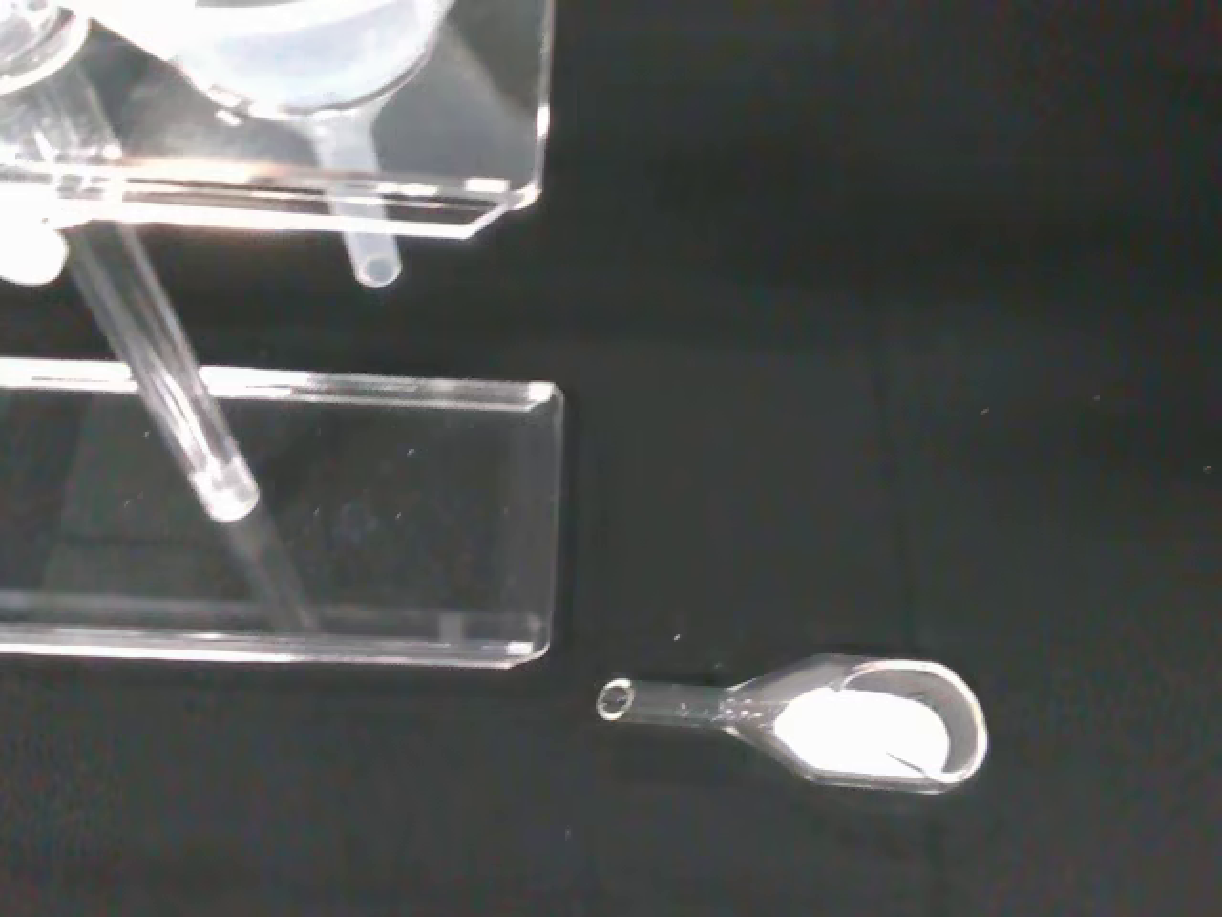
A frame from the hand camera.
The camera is 0.327 m above the table.
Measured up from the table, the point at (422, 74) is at 0.187 m.
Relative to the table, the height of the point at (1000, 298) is 0.000 m.
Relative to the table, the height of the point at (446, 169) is 0.186 m.
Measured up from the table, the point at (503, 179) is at 0.186 m.
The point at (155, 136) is 0.183 m above the table.
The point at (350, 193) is 0.183 m above the table.
